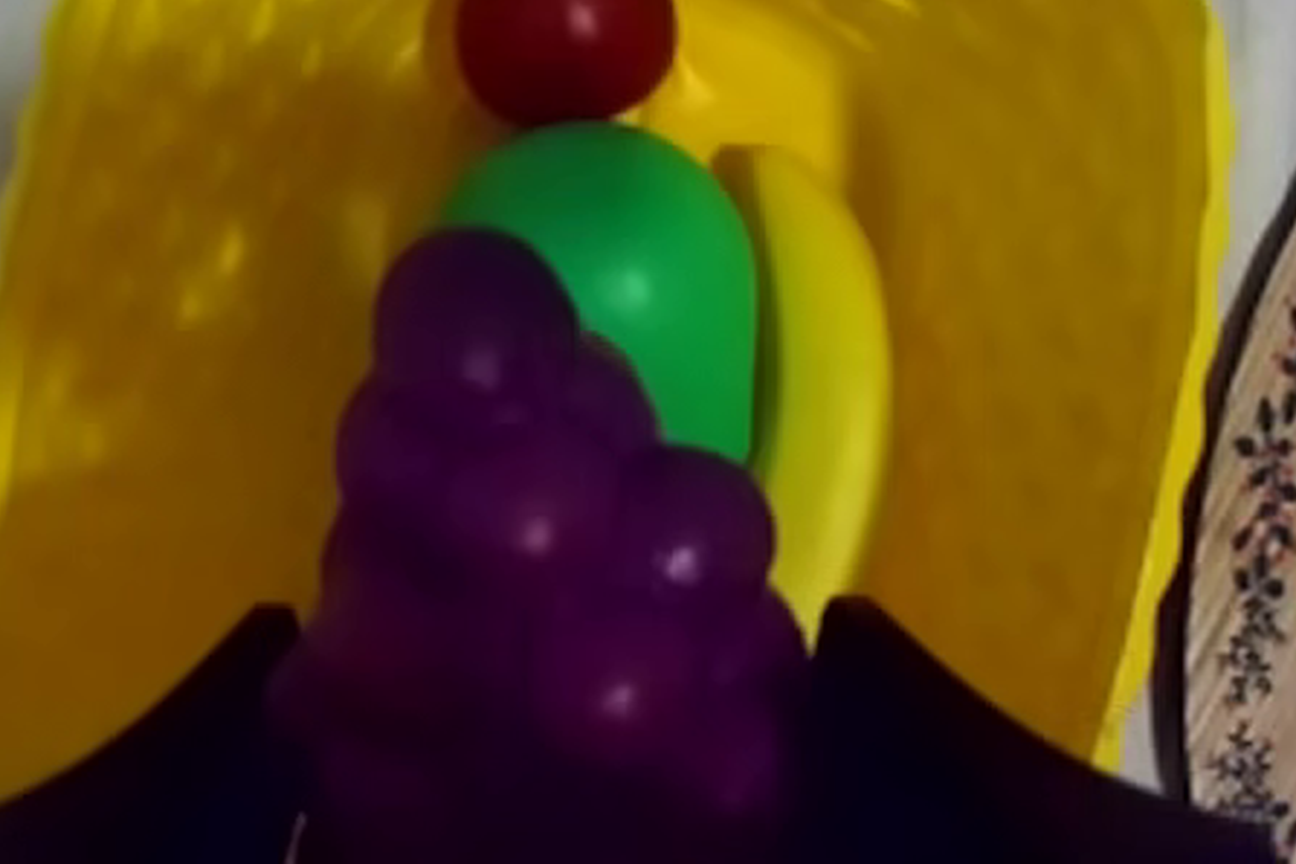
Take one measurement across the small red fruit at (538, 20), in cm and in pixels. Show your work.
True size ≈ 4.9 cm
Edges: (456, 20), (674, 20)
Size in pixels = 674 − 456 = 218 px
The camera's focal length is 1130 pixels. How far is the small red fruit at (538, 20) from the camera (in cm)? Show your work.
Depth = focal length × true size ÷ size in pixels = 1130 × 4.9 ÷ 218 = 25.4 cm
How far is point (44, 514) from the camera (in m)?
0.20
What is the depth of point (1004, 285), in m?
0.21
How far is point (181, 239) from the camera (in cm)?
23.1
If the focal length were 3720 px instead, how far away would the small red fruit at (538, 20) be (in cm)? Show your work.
Depth = focal length × true size ÷ size in pixels = 3720 × 4.9 ÷ 218 = 83.6 cm
